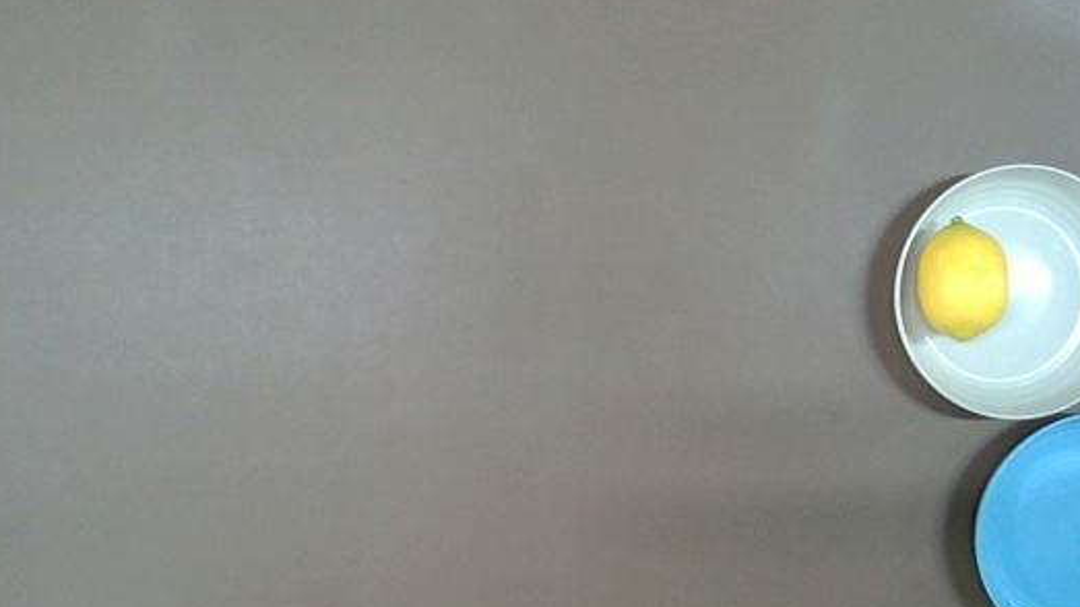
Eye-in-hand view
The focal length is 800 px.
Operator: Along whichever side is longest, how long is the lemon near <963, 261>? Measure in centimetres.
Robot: Around 9.0 centimetres long.
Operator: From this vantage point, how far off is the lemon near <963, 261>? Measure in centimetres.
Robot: Around 58.0 centimetres.
